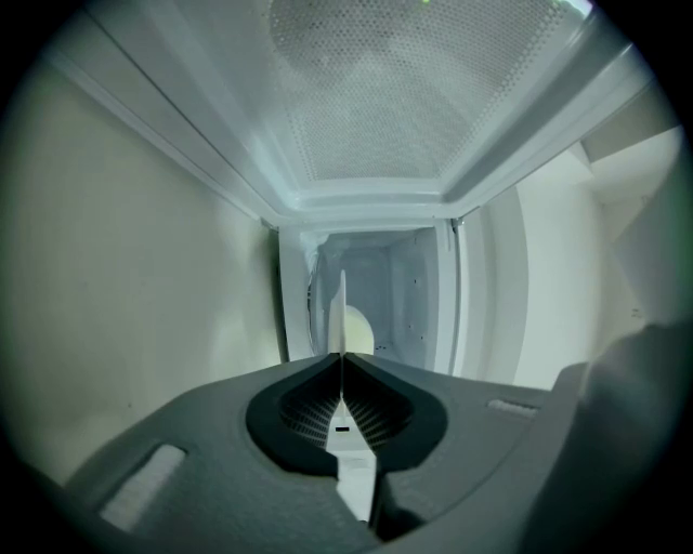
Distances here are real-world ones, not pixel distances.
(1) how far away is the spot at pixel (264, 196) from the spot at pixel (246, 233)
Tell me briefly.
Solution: Best guess: 6.3 centimeters.
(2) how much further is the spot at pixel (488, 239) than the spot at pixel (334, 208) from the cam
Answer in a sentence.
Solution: It's 39.0 centimeters deeper.
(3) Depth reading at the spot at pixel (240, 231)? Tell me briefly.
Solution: Depth: 14.7 centimeters.
